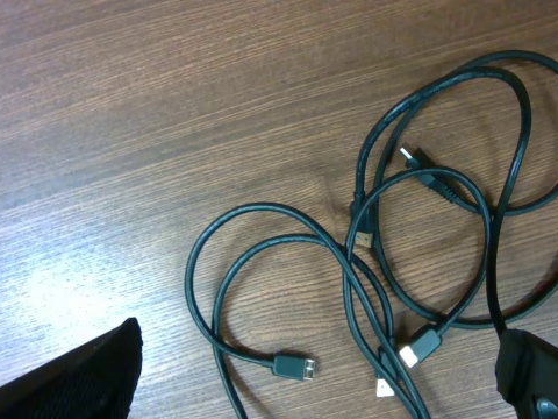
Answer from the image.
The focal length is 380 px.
Q1. Q: fingertip offset to the small plug @ (294, 367) in gripper frame? A rough figure will do.
A1. Left by 20 millimeters; down by 122 millimeters; forward by 106 millimeters

